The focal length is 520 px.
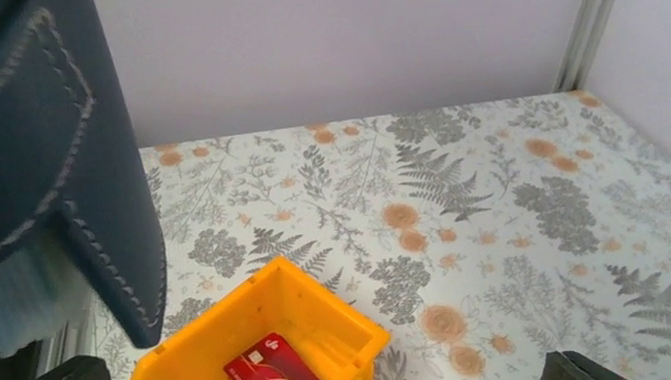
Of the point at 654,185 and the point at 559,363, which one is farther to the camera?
the point at 654,185

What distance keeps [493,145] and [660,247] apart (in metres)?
0.229

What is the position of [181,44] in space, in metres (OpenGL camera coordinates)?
(-0.196, 0.185, -0.657)

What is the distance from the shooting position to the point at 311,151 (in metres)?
0.681

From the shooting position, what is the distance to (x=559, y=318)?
0.488 metres

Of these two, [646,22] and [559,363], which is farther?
[646,22]

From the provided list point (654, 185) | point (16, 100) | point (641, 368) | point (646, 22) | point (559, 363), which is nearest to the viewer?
point (16, 100)

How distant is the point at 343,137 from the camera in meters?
0.708

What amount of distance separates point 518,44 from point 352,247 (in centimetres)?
43.8

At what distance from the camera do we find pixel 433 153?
0.681m

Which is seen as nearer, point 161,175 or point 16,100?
point 16,100

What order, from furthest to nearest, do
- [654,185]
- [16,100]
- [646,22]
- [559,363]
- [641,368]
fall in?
[646,22]
[654,185]
[641,368]
[559,363]
[16,100]

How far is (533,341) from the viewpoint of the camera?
0.469m

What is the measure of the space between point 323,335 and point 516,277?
8.53 inches

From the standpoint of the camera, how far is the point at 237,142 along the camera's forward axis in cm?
69.5

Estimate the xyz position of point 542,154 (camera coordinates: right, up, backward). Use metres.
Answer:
(0.269, 0.045, -0.684)

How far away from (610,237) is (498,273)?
0.474 ft

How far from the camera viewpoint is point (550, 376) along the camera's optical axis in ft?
0.292

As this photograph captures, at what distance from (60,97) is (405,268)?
47.6cm

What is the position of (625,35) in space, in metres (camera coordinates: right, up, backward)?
(0.403, 0.214, -0.735)

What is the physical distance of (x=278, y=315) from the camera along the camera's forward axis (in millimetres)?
450

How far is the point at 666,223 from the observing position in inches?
23.11

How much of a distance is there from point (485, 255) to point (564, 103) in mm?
354
